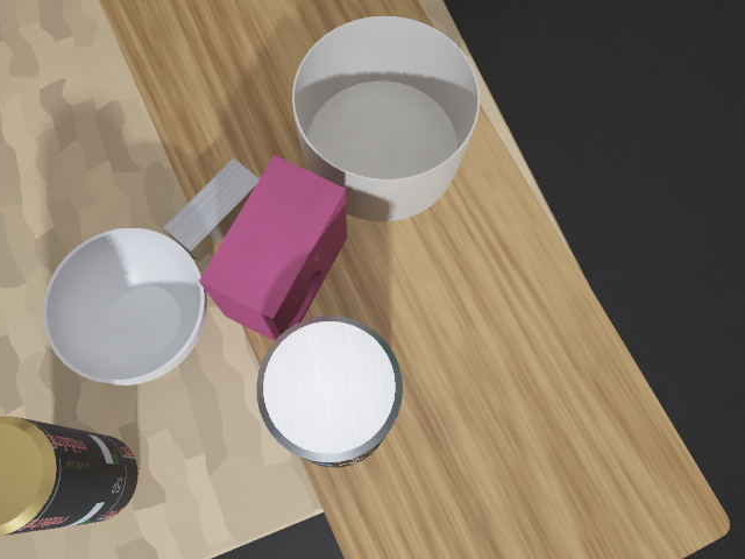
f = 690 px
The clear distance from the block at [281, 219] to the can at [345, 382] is 0.015 m.
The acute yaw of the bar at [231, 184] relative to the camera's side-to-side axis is 50°.
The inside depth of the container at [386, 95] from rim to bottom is 0.069 m.
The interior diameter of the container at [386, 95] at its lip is 0.115 m.
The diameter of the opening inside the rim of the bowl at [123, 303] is 0.094 m.
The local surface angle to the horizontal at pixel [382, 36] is 89°.
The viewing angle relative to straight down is 17°.
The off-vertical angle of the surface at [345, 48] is 1°.
